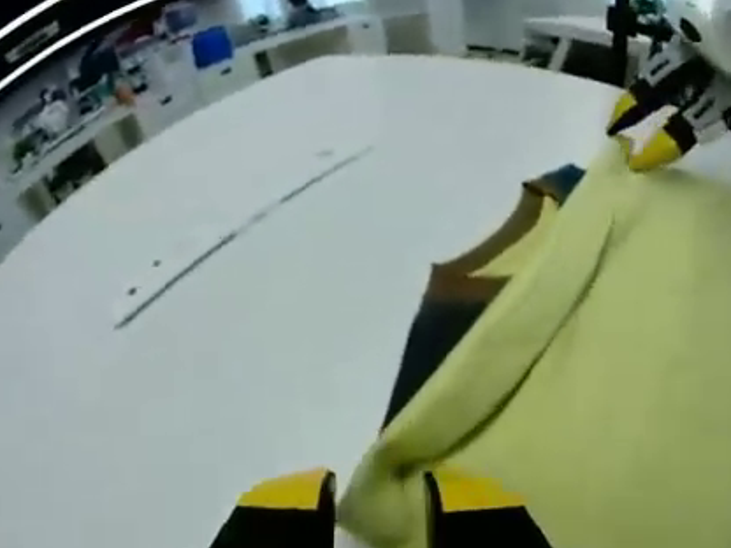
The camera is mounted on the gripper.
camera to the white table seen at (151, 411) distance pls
182 millimetres.
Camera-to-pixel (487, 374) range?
148 millimetres.
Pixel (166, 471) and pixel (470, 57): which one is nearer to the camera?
Pixel (166, 471).
